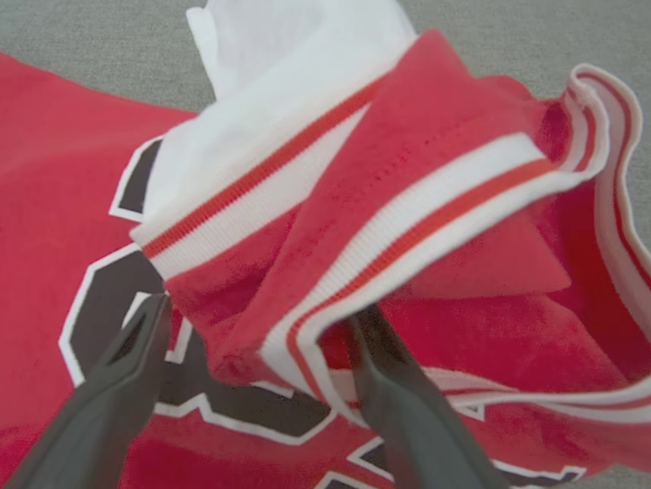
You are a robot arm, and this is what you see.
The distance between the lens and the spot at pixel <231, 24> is 155 mm.
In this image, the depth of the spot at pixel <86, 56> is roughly 218 mm.
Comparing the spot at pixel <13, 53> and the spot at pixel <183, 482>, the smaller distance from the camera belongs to the spot at pixel <183, 482>.
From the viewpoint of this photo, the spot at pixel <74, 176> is 137 mm away.
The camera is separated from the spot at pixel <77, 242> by 130 mm.
